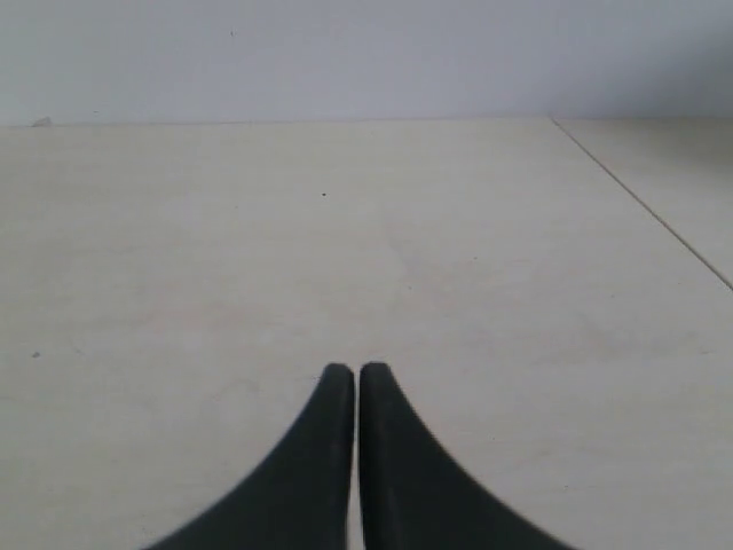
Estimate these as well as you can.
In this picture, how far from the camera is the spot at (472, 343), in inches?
14.2

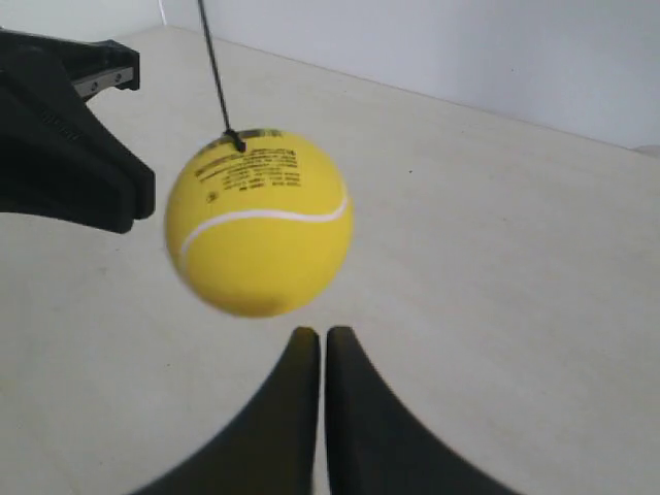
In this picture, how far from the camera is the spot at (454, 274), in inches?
12.8

